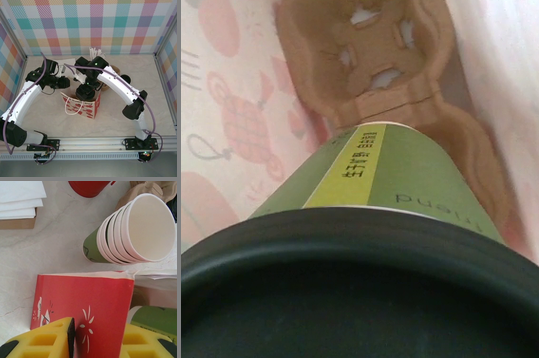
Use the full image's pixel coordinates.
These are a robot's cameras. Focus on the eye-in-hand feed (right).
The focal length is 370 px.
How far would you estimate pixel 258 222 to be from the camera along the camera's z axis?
0.061 meters

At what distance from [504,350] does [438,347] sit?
0.041ft

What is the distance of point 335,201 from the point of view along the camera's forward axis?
71mm

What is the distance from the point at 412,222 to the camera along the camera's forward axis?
0.059 metres

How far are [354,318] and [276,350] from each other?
11 mm

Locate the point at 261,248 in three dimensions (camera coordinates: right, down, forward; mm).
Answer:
(-15, 10, 55)

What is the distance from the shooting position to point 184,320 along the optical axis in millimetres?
65

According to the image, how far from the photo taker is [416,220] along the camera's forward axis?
0.197ft

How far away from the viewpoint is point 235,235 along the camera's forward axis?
0.194ft

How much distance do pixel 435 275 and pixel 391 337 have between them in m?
0.011

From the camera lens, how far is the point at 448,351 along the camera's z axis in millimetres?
51

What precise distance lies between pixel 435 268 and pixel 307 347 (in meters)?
0.021

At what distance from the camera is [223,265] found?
5.6 cm

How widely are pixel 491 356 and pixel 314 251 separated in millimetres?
29

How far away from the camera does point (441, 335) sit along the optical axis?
0.172 feet

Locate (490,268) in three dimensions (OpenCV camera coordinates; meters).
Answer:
(0.019, 0.013, 0.055)

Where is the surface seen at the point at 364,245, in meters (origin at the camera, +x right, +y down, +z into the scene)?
(0.001, 0.010, 0.054)
